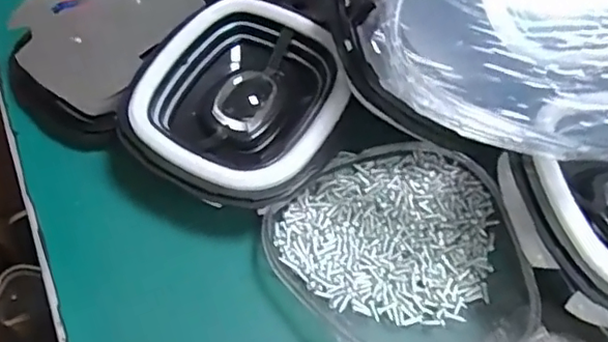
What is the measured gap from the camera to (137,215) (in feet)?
1.221

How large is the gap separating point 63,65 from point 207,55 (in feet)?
0.375

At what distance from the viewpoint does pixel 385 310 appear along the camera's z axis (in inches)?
13.05

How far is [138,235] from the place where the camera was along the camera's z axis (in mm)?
368

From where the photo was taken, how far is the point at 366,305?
33.4 cm

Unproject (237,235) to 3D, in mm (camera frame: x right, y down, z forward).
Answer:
(-40, 39, 362)

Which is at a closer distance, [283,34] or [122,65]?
[283,34]

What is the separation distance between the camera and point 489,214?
36.4 centimetres

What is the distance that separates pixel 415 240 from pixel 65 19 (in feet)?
0.901

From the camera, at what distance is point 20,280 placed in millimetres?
1081

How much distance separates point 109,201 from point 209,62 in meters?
0.111

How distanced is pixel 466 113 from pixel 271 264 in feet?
0.436

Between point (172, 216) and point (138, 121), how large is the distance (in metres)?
0.066

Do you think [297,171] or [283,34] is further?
[283,34]

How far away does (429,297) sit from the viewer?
0.336 metres

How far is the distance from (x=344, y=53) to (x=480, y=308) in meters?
0.161

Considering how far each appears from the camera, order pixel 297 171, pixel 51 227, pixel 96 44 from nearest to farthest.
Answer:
pixel 297 171 → pixel 51 227 → pixel 96 44

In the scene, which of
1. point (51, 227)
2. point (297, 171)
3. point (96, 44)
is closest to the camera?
point (297, 171)

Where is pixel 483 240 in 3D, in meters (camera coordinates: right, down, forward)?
(0.102, 0.040, 0.356)

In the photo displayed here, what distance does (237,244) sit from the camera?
1.182 feet

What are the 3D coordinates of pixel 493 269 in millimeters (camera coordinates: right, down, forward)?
(105, 55, 349)

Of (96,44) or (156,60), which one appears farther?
(96,44)

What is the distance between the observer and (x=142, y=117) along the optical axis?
0.339 meters
